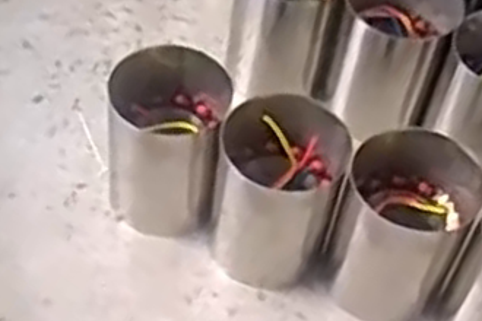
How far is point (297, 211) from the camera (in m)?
0.904
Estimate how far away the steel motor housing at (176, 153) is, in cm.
100.4
